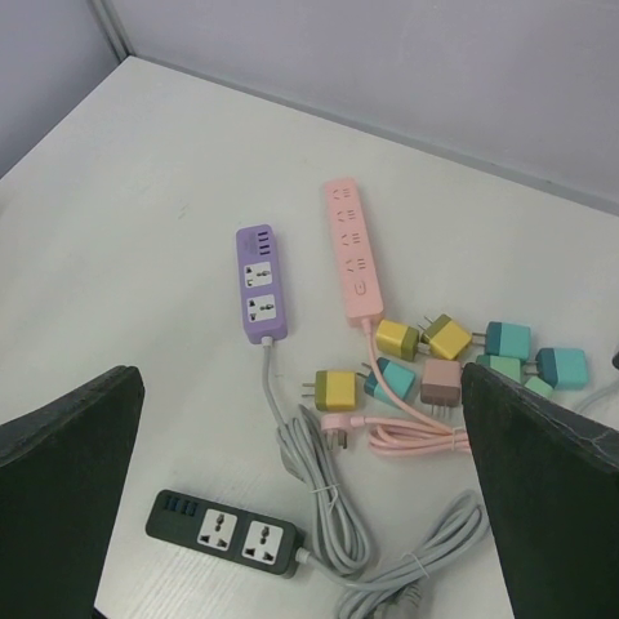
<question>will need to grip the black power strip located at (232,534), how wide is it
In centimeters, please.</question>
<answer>About 4.6 centimeters.</answer>
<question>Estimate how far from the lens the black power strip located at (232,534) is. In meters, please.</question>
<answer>About 0.545 meters.</answer>
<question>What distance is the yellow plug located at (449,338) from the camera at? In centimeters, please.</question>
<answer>About 62.5 centimeters.</answer>
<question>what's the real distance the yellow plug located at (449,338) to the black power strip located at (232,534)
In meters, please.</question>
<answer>About 0.310 meters.</answer>
